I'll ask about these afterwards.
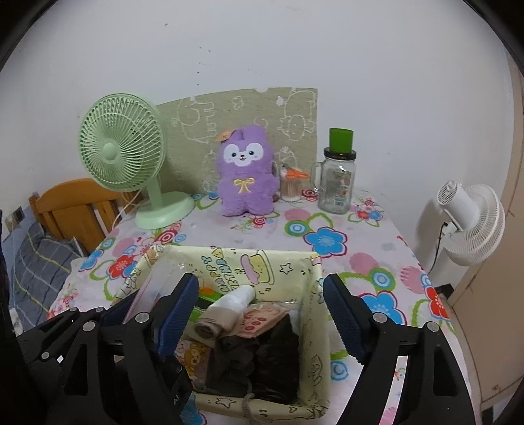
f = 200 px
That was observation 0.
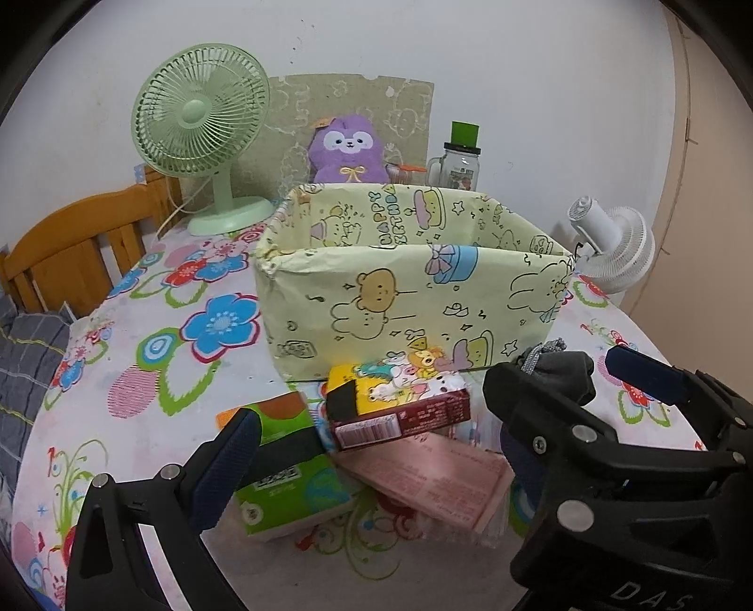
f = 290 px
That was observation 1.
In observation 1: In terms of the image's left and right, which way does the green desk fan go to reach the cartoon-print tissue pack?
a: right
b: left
a: right
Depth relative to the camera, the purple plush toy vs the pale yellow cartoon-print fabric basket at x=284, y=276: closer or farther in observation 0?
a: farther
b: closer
a: farther
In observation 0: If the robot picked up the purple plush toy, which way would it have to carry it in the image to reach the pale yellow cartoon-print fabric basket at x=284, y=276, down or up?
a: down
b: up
a: down
